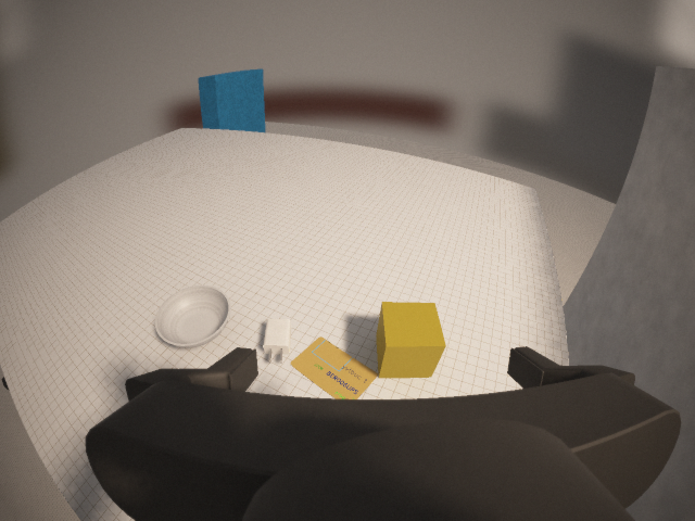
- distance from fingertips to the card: 23.3 cm
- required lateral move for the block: right
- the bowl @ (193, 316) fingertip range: 34.2 cm
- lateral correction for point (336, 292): left
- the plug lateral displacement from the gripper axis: 10.5 cm to the left
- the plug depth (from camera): 33.5 cm
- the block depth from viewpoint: 28.9 cm
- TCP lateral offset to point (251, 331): 14.6 cm to the left
